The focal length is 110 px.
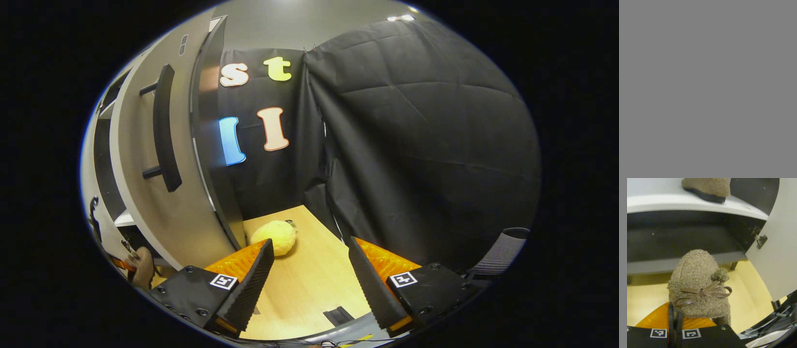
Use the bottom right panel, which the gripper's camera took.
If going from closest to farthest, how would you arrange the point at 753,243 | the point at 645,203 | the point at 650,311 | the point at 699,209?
the point at 645,203 < the point at 699,209 < the point at 650,311 < the point at 753,243

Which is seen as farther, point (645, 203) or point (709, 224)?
point (709, 224)

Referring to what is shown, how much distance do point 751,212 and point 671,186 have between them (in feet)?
1.096

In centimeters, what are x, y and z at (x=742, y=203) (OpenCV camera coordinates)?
(12.9, -22.2, 30.7)

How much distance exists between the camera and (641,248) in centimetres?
27.5

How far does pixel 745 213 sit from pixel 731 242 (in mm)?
204

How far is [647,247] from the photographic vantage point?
0.941 feet

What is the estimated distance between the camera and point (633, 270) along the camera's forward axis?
22.1cm

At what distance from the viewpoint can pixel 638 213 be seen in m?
0.302

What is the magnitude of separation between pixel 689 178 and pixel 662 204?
13.4cm

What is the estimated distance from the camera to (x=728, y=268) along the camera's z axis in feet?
1.593

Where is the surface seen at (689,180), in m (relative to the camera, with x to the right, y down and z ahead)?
(-0.029, -0.230, 0.182)

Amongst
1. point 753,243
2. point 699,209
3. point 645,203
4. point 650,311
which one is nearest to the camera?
point 645,203

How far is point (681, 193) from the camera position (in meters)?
0.207

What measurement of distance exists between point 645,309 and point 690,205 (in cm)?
36.0

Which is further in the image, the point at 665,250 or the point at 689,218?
the point at 689,218

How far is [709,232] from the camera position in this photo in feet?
1.423

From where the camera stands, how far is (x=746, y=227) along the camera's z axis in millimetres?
391

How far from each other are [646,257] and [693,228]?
251 mm

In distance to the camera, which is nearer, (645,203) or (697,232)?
(645,203)

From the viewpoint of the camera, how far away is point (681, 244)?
33.8cm

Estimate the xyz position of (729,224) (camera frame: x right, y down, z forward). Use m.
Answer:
(0.096, -0.199, 0.474)

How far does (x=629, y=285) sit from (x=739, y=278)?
45.5 cm
